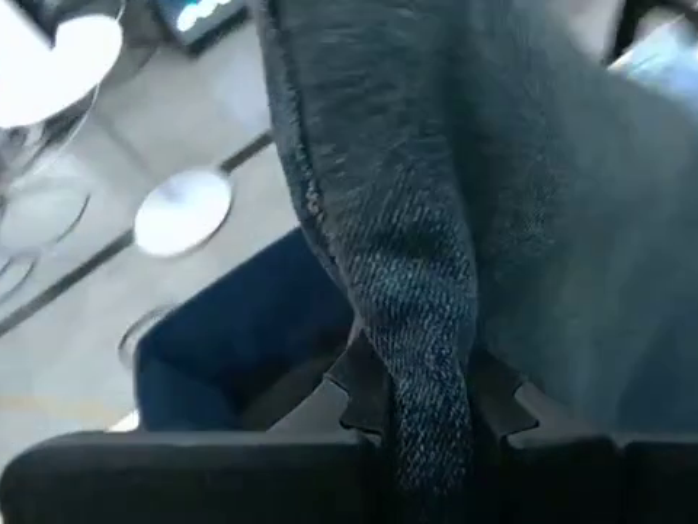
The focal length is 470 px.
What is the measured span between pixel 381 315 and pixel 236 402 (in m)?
0.348

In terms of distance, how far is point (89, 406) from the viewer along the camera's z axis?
1.549m

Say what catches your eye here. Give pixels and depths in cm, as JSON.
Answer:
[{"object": "dark garment", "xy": [413, 342], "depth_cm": 7.9}]

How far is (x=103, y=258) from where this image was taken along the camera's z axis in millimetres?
1902

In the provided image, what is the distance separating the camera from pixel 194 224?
1805 mm

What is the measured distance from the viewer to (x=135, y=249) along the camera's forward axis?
1859 mm

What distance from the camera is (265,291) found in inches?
14.40

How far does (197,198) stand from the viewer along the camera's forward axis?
1.871 meters

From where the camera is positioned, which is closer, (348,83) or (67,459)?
(67,459)

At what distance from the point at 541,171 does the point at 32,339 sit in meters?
2.074

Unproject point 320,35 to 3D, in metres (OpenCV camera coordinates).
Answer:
(-0.005, -0.044, 0.092)

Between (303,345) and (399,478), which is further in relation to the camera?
(303,345)

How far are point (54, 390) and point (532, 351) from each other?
6.146 feet

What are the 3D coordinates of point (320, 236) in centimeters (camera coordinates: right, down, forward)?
(-0.5, -0.5, 8.9)

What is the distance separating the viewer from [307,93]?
3.53 inches

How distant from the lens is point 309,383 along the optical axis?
39.5 cm

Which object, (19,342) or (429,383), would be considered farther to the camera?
(19,342)

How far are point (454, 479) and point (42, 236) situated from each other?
93.92 inches
